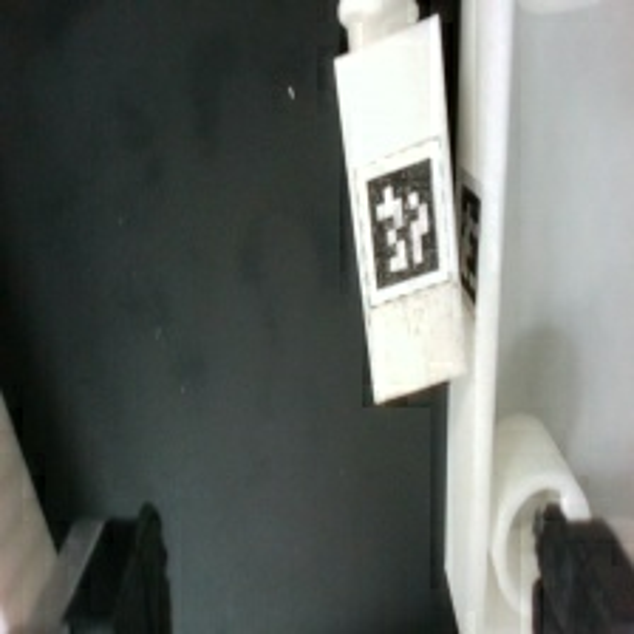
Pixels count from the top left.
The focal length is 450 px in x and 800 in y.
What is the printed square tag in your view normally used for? Letting cameras identify and track objects
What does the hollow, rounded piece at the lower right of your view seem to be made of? It seems to be made of white plastic.
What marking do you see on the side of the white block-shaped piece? It has a square black-and-white tag, like a fiducial marker.
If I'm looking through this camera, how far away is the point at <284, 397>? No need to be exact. about 18 cm
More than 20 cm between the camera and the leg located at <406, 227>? no
